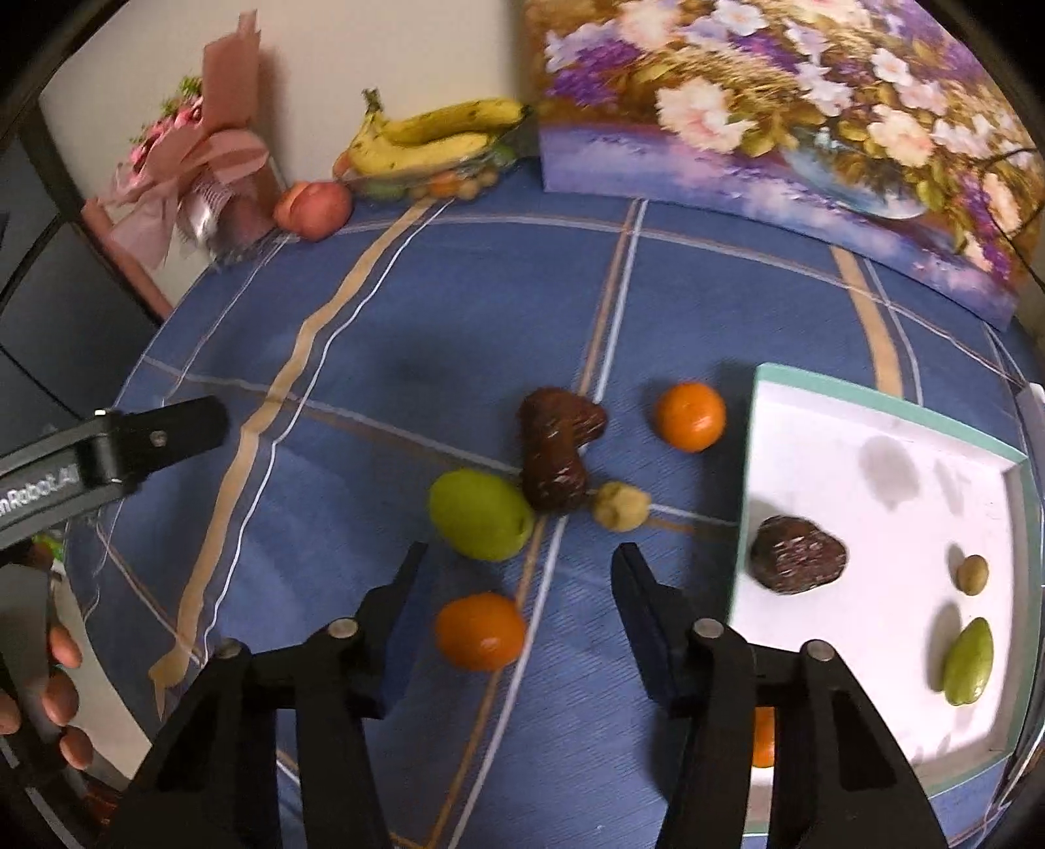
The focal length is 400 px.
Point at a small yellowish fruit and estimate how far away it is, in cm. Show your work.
Position in the image: (621, 507)
Edges: (612, 531), (628, 484)
Apparent size = √((628 - 612)² + (531 - 484)²) = 50 px
True size ≈ 2.3 cm
Distance from the camera = focal length × true size / apparent size = 400 × 2.3 / 50 = 18.4 cm
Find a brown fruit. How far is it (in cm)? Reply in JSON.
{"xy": [799, 554], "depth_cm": 13.6}
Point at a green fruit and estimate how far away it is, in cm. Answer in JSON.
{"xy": [481, 516], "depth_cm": 17.0}
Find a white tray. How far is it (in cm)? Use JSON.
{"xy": [850, 396], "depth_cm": 17.2}
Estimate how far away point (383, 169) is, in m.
0.329
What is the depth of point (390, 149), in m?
0.337
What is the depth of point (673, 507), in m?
0.188
